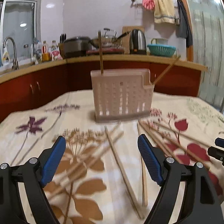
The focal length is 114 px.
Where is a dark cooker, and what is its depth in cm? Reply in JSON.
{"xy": [78, 46], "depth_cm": 100.6}
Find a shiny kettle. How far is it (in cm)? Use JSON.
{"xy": [137, 42], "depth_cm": 74.9}
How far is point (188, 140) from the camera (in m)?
0.230
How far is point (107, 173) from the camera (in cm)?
19.1
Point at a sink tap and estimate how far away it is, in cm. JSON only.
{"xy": [15, 56], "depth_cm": 83.3}
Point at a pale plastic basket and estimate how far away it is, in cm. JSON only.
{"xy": [122, 96], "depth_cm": 30.5}
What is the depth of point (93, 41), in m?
0.950
